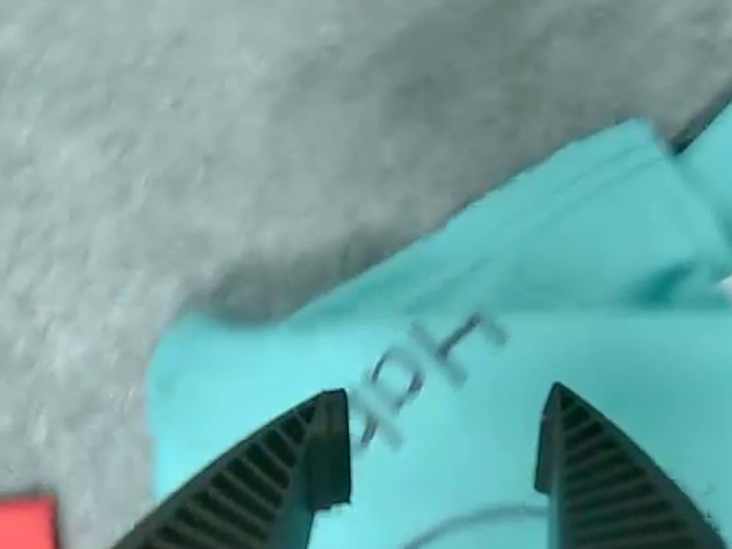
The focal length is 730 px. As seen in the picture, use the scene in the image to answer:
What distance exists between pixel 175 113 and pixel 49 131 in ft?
0.13

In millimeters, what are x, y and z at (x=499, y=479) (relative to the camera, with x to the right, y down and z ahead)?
(38, 59, 209)

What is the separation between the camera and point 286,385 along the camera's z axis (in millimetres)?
215

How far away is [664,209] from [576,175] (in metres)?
0.03

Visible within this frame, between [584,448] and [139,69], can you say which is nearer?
[584,448]

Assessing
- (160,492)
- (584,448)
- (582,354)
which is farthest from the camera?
(160,492)

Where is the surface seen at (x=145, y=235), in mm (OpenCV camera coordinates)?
(-66, -12, 223)

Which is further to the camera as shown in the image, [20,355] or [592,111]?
[20,355]

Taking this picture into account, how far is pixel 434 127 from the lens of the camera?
211mm

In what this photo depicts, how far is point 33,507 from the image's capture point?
8.91 inches

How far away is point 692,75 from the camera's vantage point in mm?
202

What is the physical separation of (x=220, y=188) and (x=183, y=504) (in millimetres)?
133

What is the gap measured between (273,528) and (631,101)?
0.16 metres

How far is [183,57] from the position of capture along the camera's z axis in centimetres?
21.8

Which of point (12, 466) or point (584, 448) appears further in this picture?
point (12, 466)

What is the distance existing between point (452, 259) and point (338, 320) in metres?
0.04

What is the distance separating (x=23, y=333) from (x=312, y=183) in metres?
0.10

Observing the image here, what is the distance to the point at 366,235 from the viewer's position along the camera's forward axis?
21.5cm

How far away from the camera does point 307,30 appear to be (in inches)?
8.40

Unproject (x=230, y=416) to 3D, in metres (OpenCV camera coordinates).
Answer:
(-0.040, 0.042, 0.218)

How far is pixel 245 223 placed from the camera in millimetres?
219

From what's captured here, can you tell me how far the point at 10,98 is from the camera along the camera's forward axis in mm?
225

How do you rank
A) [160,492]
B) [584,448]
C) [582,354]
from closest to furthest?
[584,448]
[582,354]
[160,492]
